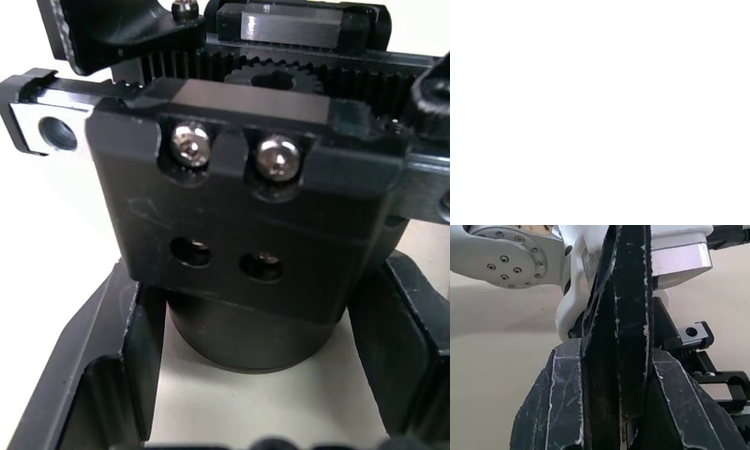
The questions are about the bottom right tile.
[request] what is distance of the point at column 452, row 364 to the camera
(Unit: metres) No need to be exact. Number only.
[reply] 0.22
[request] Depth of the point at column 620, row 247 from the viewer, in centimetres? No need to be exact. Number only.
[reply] 7
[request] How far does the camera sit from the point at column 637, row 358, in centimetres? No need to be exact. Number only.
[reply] 7
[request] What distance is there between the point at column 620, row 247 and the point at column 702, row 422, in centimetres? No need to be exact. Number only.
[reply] 4
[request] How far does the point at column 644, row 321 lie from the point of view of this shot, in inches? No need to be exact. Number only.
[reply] 3
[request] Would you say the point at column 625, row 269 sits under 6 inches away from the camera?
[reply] yes
